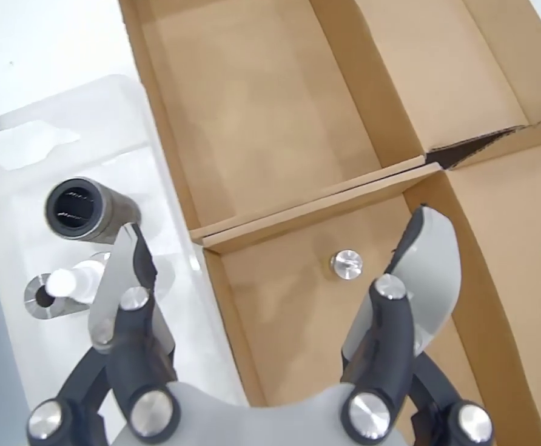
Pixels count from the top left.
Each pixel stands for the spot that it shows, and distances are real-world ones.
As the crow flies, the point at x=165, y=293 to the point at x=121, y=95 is 0.183 m.
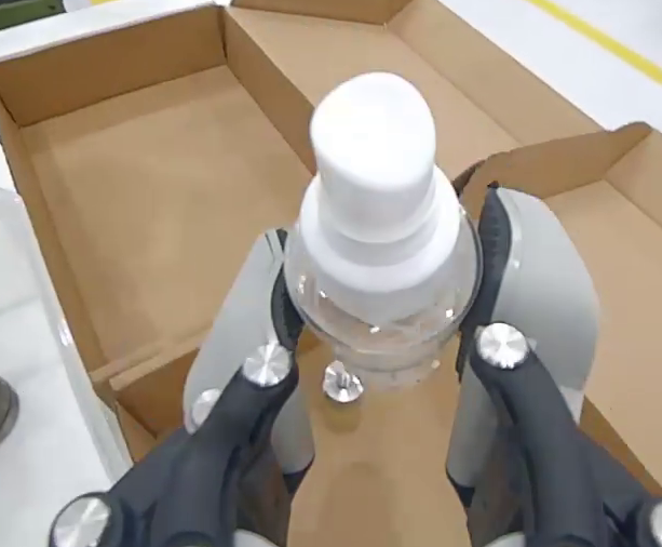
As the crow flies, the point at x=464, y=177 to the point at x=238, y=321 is 0.246 m.
